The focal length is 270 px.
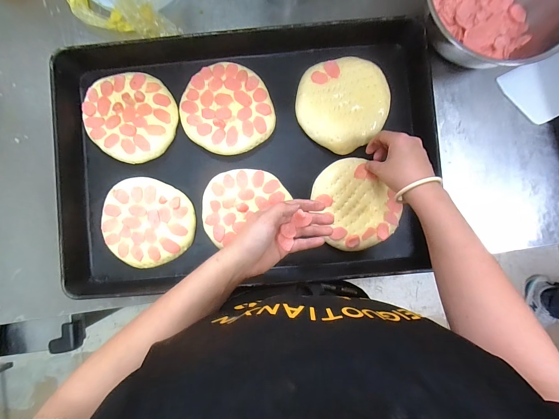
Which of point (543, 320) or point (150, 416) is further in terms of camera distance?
point (543, 320)

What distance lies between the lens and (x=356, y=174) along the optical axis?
446 millimetres

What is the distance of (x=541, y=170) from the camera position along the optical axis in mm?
464

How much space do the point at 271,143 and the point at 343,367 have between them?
1.246ft

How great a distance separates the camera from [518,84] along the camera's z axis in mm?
470

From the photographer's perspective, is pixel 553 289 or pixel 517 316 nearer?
pixel 517 316

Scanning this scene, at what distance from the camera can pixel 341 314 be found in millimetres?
216

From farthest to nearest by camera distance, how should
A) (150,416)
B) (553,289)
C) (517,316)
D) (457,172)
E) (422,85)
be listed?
(553,289)
(457,172)
(422,85)
(517,316)
(150,416)

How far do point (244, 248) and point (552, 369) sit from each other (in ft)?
0.997

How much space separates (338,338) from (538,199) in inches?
19.62

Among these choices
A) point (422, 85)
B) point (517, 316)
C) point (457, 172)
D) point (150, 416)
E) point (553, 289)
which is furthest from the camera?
point (553, 289)

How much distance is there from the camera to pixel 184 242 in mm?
450

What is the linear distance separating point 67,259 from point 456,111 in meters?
0.694

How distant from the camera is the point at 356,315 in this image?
0.704ft

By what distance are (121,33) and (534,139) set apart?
74.5cm

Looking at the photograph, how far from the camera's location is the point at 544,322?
1292 millimetres

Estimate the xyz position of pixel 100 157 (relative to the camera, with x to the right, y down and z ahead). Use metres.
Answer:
(-0.304, -0.089, 0.463)

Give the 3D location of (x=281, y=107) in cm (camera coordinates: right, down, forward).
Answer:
(0.3, -17.5, 47.2)

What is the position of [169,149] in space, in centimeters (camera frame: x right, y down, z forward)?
(-19.0, -10.3, 47.0)

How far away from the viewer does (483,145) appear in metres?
0.476

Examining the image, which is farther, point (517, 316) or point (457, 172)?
point (457, 172)

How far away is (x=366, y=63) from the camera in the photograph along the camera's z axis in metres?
0.447

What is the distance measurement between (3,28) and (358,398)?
2.553 ft
